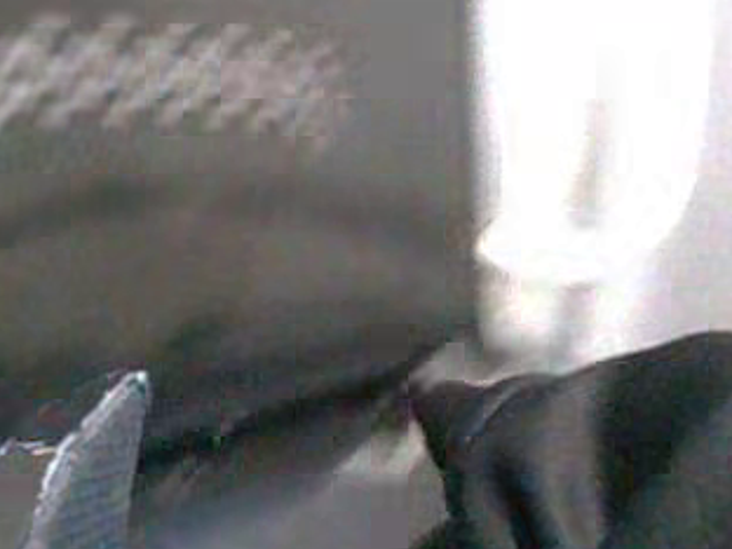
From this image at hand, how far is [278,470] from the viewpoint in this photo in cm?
35.8

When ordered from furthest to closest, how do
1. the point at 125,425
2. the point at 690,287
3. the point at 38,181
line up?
the point at 690,287 > the point at 38,181 > the point at 125,425

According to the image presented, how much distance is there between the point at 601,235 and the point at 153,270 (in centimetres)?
39.6

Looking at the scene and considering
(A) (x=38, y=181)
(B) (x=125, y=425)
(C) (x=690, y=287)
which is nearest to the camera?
(B) (x=125, y=425)

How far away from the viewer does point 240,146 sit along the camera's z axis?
0.320 meters

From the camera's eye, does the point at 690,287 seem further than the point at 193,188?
Yes

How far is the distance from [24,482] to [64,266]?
0.229 meters

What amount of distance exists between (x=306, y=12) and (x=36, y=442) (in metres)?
0.271

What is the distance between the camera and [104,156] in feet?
0.945

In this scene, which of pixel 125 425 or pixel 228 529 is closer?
pixel 125 425

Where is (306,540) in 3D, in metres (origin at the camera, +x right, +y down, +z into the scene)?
(-0.023, 0.099, 0.352)

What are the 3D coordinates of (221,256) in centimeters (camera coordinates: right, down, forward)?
(-5.0, -0.6, 32.8)

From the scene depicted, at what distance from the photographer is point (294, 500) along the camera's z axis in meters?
0.356

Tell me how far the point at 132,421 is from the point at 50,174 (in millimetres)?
205

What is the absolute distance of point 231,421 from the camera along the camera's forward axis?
0.351 m

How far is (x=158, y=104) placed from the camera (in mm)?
295

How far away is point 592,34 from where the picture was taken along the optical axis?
588 mm

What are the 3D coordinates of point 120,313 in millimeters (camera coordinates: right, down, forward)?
(-81, 13, 308)

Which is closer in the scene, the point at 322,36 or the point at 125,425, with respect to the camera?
the point at 125,425

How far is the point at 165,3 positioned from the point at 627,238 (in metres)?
0.440

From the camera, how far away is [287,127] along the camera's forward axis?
0.331m

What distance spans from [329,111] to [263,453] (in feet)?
0.425

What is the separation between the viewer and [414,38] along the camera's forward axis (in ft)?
1.211
